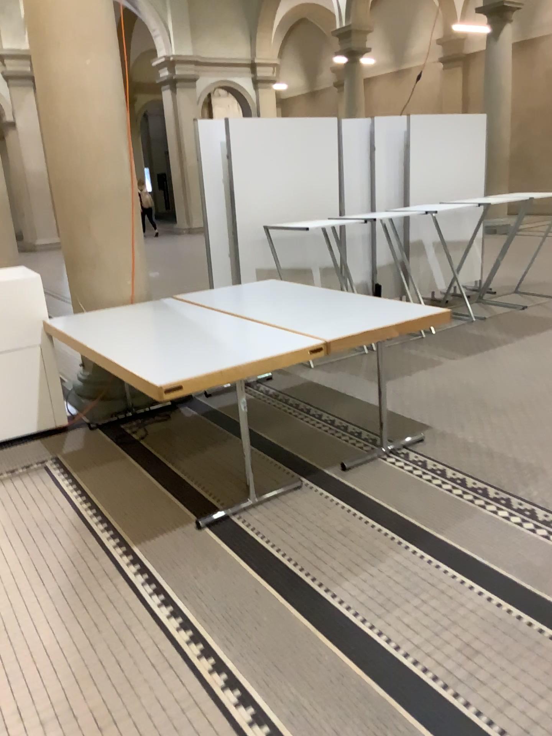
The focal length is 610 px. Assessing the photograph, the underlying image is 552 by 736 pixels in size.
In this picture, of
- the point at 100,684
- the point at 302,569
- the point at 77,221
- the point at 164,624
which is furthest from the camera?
the point at 77,221

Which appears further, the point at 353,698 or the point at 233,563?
the point at 233,563

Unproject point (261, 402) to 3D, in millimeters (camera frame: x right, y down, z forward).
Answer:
(-88, 285, 4059)

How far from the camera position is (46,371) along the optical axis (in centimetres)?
380

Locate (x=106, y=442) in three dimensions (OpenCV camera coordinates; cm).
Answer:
(-102, 50, 366)

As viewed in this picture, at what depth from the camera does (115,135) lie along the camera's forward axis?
3.76 metres

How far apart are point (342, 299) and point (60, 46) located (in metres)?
2.24

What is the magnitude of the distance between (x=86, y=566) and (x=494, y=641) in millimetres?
1572

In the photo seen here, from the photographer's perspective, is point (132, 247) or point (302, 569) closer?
point (302, 569)

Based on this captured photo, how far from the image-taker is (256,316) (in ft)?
10.9

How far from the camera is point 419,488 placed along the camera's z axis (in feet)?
9.52

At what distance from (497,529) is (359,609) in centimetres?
77

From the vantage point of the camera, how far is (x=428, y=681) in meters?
1.79

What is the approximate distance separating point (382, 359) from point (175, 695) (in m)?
3.35

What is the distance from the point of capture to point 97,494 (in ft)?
9.98

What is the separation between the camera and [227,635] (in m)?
2.04

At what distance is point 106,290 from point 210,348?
150cm

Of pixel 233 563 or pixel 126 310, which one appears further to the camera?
pixel 126 310

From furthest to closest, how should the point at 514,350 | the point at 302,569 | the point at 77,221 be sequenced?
the point at 514,350, the point at 77,221, the point at 302,569

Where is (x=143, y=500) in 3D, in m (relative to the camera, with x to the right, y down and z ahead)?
(-0.64, 0.69, 2.97)

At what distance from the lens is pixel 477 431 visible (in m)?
3.47

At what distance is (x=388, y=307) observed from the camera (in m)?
3.48

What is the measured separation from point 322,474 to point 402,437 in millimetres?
643
